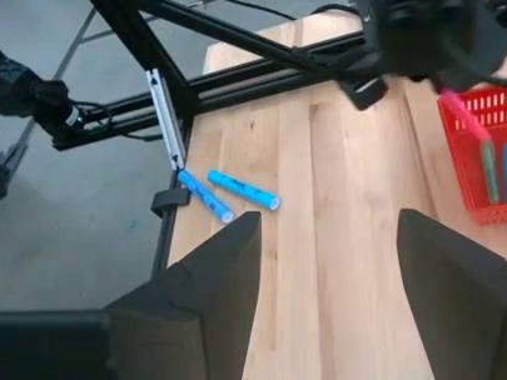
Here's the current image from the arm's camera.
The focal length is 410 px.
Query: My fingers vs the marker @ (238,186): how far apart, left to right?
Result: For the marker @ (238,186): 8.5 centimeters to the left.
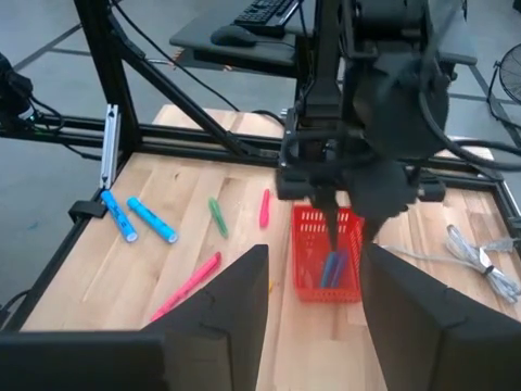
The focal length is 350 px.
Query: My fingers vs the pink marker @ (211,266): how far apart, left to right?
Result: For the pink marker @ (211,266): 12.0 centimeters to the left.
